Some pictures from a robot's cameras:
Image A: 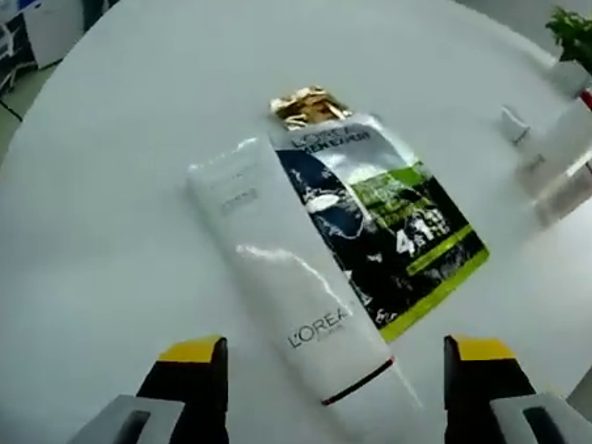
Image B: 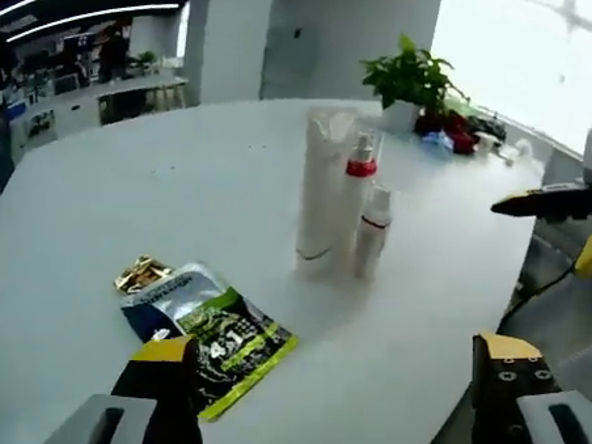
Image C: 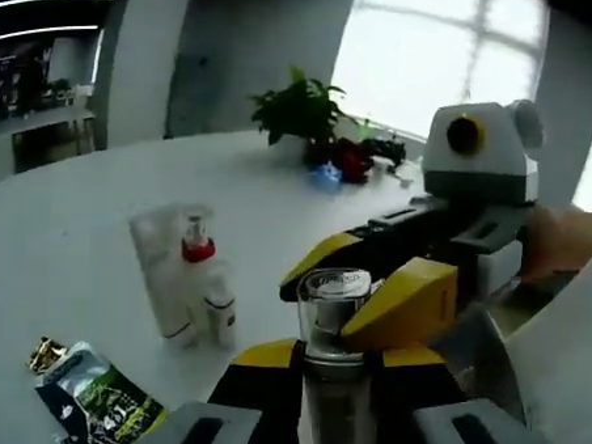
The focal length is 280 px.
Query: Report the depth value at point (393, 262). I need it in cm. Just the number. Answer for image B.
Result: 34.8
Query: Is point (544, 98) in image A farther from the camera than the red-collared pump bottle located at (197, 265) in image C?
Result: yes
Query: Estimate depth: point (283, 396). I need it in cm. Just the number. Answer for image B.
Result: 19.6
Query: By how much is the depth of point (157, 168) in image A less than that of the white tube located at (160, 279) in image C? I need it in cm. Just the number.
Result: 6.3
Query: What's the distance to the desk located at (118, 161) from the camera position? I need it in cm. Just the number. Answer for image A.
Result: 18.2
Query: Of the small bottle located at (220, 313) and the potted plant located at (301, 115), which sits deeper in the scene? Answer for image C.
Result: potted plant
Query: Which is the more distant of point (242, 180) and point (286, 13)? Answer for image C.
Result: point (286, 13)
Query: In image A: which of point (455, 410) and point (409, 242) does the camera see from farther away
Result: point (409, 242)
